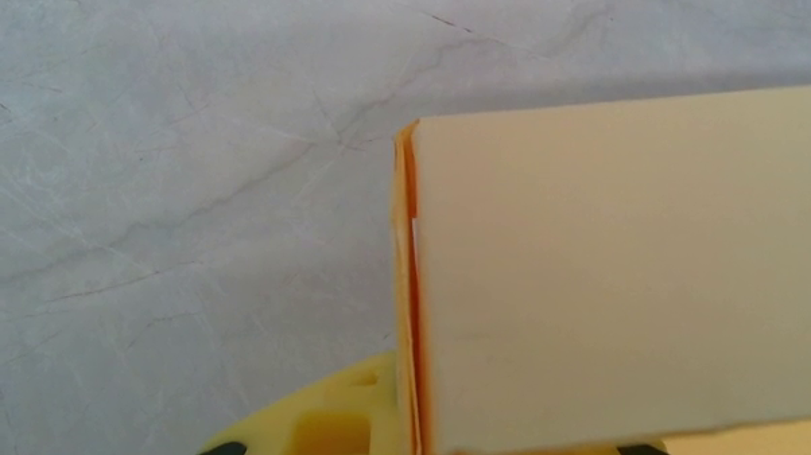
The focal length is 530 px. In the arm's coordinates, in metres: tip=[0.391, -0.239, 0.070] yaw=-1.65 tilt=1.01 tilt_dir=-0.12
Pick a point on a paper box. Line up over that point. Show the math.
Paper box: at (633, 264)
Spot straight below the gripper: (428, 384)
Offset right in the picture: about 0.017 m
Offset up in the picture: about 0.002 m
Picture right, in the arm's axes = (cos(yaw), sin(yaw)) = (cos(-1.65), sin(-1.65)) = (-0.079, -0.997)
Picture up, in the arm's axes = (-sin(yaw), cos(yaw)) = (0.997, -0.079)
Move = offset right * picture right + offset up * picture up = 0.017 * (-0.079, -0.997) + 0.002 * (0.997, -0.079) = (0.001, -0.017) m
Target = tip + move = (0.391, -0.239) + (0.001, -0.017) = (0.392, -0.256) m
Distance to move = sqrt(0.001^2 + (-0.017)^2) = 0.017 m
Already lined up (within 0.02 m)? 0.017 < 0.02, so yes
